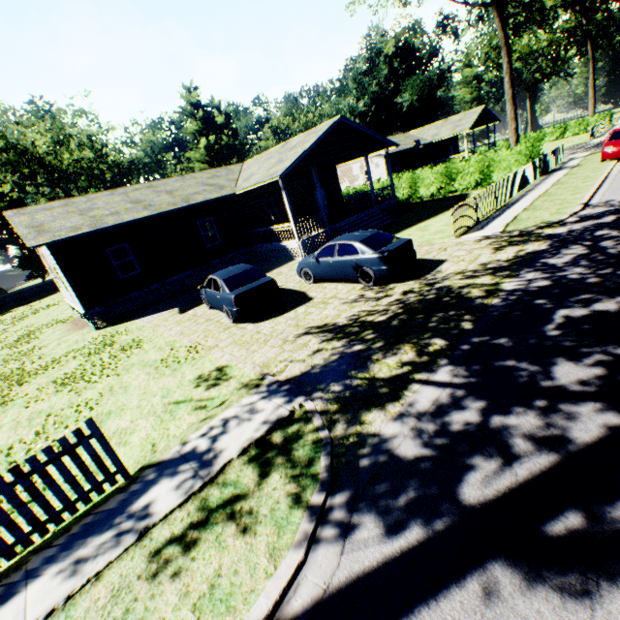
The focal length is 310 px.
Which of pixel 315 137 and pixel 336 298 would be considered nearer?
pixel 336 298

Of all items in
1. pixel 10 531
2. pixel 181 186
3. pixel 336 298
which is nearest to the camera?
pixel 10 531

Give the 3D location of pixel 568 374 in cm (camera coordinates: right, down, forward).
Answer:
(394, 98, 473)

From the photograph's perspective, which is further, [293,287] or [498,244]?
[293,287]

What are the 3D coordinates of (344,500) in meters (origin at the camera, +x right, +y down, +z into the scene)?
(0.43, 2.38, 3.88)

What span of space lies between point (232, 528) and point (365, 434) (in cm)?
217

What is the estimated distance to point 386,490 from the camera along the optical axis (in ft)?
12.6

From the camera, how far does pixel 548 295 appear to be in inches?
273

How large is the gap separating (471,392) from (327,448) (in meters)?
2.44

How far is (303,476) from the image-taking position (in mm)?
4270

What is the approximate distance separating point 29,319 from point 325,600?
3242cm

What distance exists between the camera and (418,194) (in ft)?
84.2

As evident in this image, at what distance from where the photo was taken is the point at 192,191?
1877 cm

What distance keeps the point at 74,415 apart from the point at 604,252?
1440cm

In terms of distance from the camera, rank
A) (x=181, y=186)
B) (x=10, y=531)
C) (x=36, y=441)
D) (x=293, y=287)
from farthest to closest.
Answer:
(x=181, y=186) → (x=293, y=287) → (x=36, y=441) → (x=10, y=531)

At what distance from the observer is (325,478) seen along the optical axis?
13.6 feet

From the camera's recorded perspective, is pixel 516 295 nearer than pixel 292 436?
No

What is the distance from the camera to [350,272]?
429 inches

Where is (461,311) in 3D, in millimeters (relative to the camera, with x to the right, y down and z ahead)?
(3563, 34, 7285)

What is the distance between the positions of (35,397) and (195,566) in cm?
962

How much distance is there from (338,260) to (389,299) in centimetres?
278

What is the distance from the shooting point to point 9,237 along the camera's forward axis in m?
66.6

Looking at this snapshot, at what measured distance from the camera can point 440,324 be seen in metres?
7.03
